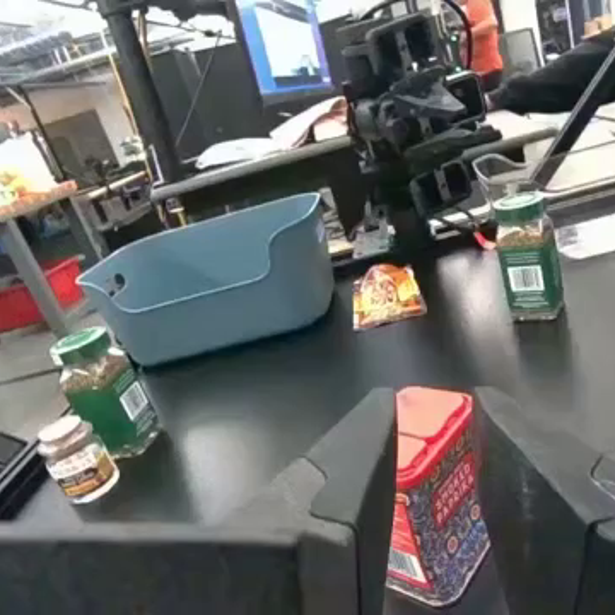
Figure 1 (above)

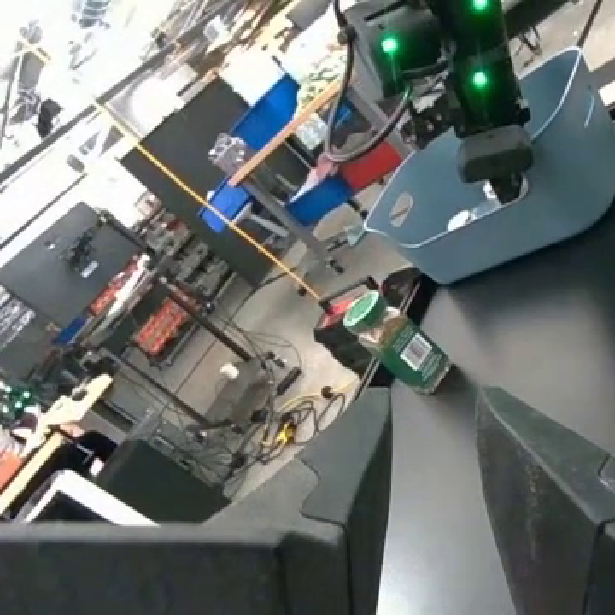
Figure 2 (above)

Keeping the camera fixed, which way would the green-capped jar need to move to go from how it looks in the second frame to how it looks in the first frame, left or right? left
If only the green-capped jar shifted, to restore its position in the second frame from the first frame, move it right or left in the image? right
